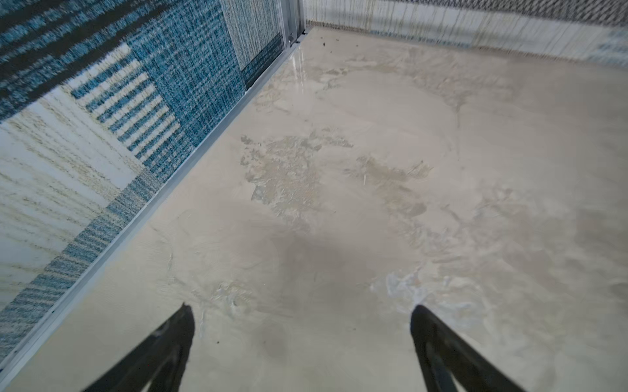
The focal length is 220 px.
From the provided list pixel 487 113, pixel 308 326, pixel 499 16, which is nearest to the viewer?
pixel 308 326

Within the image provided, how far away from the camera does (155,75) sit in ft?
0.837

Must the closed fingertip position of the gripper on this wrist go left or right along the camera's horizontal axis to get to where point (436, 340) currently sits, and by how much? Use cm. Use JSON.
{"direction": "right", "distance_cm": 5.0}

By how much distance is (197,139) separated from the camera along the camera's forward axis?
33.8cm

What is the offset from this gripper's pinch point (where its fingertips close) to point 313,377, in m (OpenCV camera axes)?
(0.009, 0.070, 0.056)

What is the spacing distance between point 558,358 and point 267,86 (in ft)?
1.218

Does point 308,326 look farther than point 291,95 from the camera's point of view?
No

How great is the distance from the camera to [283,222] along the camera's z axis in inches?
8.28

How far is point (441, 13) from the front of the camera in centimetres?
32.6

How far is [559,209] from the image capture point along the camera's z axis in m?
0.190

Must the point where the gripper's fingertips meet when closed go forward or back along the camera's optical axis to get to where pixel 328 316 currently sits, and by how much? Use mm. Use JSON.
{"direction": "forward", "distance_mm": 73}

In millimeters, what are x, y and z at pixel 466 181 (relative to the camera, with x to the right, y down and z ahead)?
(161, -7, 213)

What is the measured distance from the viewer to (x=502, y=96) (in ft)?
0.870

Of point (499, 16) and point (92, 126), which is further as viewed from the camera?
point (499, 16)

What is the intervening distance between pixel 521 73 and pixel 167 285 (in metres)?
0.464

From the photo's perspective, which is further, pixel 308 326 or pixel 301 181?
pixel 301 181

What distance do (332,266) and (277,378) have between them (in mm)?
81

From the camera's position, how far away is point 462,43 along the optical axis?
335mm

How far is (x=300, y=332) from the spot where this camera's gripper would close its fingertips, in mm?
85

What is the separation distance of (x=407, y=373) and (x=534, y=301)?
0.349 ft

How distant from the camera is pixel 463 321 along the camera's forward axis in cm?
15.7

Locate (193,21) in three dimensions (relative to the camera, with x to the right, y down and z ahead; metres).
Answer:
(-0.133, -0.195, 0.273)

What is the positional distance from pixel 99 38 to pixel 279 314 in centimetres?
28.1

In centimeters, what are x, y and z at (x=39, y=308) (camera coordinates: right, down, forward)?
(-26.1, 11.2, 21.9)

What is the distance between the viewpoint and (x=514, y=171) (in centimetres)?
21.3

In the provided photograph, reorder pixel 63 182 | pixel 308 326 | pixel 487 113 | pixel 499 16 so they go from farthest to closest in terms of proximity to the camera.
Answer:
pixel 499 16 > pixel 487 113 > pixel 63 182 > pixel 308 326

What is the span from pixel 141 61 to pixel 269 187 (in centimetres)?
18.9
